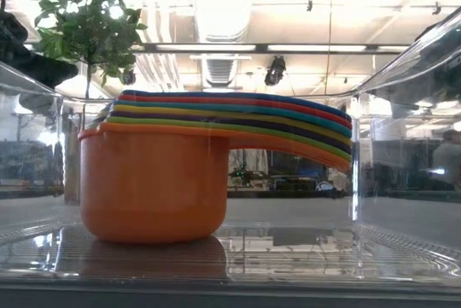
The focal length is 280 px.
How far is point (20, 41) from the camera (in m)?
0.417
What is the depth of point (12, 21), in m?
0.390
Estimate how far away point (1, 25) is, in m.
0.374
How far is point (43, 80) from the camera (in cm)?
37.7
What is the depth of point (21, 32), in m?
0.412
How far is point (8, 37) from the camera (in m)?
0.392
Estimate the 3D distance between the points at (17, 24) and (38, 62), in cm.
8.2
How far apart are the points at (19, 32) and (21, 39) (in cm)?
1.2
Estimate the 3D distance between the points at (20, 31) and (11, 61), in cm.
9.2
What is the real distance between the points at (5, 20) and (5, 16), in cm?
0.7
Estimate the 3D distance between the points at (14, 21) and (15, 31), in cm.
1.3
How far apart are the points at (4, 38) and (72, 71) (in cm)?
10.6
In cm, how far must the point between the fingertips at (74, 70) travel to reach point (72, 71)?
0.6
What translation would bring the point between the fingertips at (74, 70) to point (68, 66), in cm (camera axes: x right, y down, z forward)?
-0.5, -0.4, -0.6
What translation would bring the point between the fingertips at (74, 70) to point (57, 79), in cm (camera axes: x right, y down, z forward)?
-2.2, 1.4, -0.4
